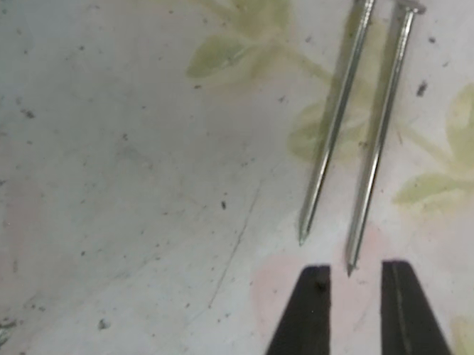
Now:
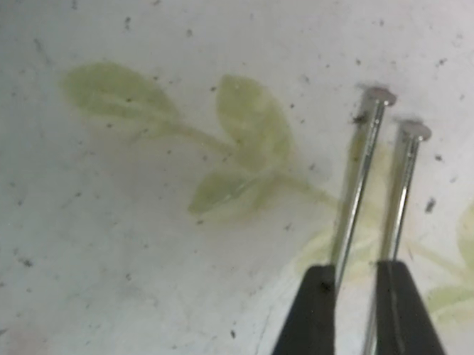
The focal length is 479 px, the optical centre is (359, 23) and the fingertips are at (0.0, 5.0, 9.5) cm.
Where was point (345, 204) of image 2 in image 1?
[339, 79]
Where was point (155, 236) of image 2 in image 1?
[154, 97]
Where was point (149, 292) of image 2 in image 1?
[145, 155]
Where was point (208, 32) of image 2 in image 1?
out of view
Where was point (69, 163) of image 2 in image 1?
[75, 15]
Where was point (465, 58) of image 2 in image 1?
out of view
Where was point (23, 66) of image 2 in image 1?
out of view
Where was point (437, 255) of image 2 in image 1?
[426, 140]
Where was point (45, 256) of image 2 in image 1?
[46, 109]
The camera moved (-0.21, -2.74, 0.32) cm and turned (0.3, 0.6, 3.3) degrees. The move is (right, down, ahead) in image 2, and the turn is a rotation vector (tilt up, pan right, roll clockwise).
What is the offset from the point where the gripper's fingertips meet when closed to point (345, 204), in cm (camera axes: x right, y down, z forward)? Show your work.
Match in image 1: (339, 79)
Lens distortion: small
Corrected for the turn = (339, 79) rotated by (-0.3, -0.6, -3.3) degrees = (337, 83)
Disparity in y = 83 - 204 = -121 px
Pixels from centre = 83 - 23 = 60 px
Depth = (focal length · move down - pixels from centre · move ahead) / disparity = (479 · (-2.74) - 60 · 0.32) / (-121) = (-1312.46 - 19.2) / (-121) = -1331.66 / (-121) = 11.0 cm
Right of the camera ≈ -0.3 cm
Down from the camera ≈ 3.9 cm
From the fingertips = (right, down, depth) - fingertips = (-0.3, 3.9, 11.0) - (0.0, 5.0, 9.5) = (-0.3, -1.1, 1.5) cm
Would closing now pinch that exact spot? no
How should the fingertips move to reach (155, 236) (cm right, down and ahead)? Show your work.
Match in image 1: (154, 97)
Lens distortion: small
Corrected for the turn = (154, 97) rotated by (-0.3, -0.6, -3.3) degrees = (153, 112)
Disparity in y = 112 - 236 = -124 px
Pixels from centre = 112 - 23 = 89 px
Depth = (focal length · move down - pixels from centre · move ahead) / disparity = (479 · (-2.74) - 89 · 0.32) / (-124) = (-1312.46 - 28.48) / (-124) = -1340.94 / (-124) = 10.8 cm
Right of the camera ≈ -4.6 cm
Down from the camera ≈ 4.5 cm
From the fingertips = (right, down, depth) - fingertips = (-4.6, 4.5, 10.8) - (0.0, 5.0, 9.5) = (-4.6, -0.5, 1.3) cm
Would closing now pinch that exact spot? maybe
